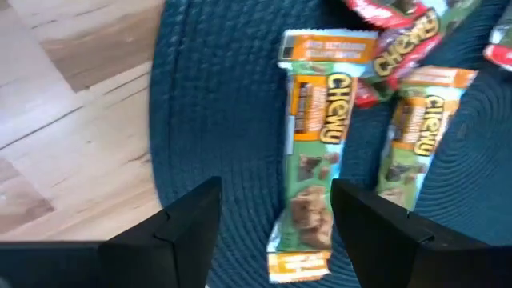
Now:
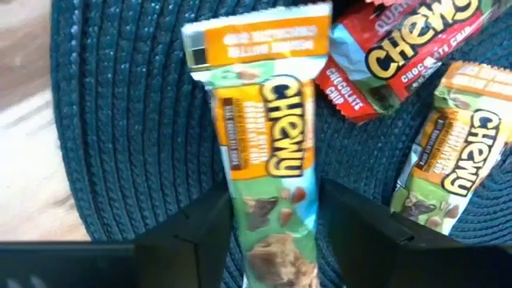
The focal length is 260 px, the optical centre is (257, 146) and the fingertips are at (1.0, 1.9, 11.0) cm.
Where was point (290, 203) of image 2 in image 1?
[328, 163]
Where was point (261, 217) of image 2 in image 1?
[307, 171]
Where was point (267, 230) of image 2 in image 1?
[309, 181]
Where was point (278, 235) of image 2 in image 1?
[316, 186]
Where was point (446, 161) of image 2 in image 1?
[413, 133]
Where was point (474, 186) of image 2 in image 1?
[433, 148]
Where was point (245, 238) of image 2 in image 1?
[292, 186]
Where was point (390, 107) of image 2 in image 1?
[386, 96]
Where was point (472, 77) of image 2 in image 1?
[423, 74]
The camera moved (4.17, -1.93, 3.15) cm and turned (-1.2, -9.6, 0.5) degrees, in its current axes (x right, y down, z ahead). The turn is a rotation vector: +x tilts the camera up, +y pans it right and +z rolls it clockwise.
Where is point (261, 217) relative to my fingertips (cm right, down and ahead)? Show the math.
Same point in image 1: (307, 171)
Lens distortion: small
Without the rotation = (307, 171) rotated by (1.2, 9.6, -0.5) degrees = (354, 166)
Parallax in x = 354 - 261 = 93 px
Pixels from centre = 354 - 257 = 97 px
Depth = (focal length × move right - pixels from centre × move ahead) / parallax = (260 × 4.17 - 97 × 3.15) / 93 = (1084.2 - 305.55) / 93 = 778.65 / 93 = 8.4 cm
Right of the camera = (x - centre x) × depth / focal length = (261 - 257) × 8.4 / 260 = 0.1 cm
Down from the camera = (y - centre y) × depth / focal length = (217 - 146) × 8.4 / 260 = 2.3 cm
From the fingertips = (right, down, depth) - fingertips = (0.1, 2.3, 8.4) - (1.0, 1.9, 11.0) = (-0.9, 0.4, -2.6) cm
Between the fingers? maybe
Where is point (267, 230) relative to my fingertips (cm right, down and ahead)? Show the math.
Same point in image 1: (309, 181)
Lens distortion: small
Without the rotation = (309, 181) rotated by (1.2, 9.6, -0.5) degrees = (356, 176)
Parallax in x = 356 - 267 = 89 px
Pixels from centre = 356 - 257 = 99 px
Depth = (focal length × move right - pixels from centre × move ahead) / parallax = (260 × 4.17 - 99 × 3.15) / 89 = (1084.2 - 311.85) / 89 = 772.35 / 89 = 8.7 cm
Right of the camera = (x - centre x) × depth / focal length = (267 - 257) × 8.7 / 260 = 0.3 cm
Down from the camera = (y - centre y) × depth / focal length = (230 - 146) × 8.7 / 260 = 2.8 cm
From the fingertips = (right, down, depth) - fingertips = (0.3, 2.8, 8.7) - (1.0, 1.9, 11.0) = (-0.7, 0.9, -2.3) cm
Between the fingers? yes
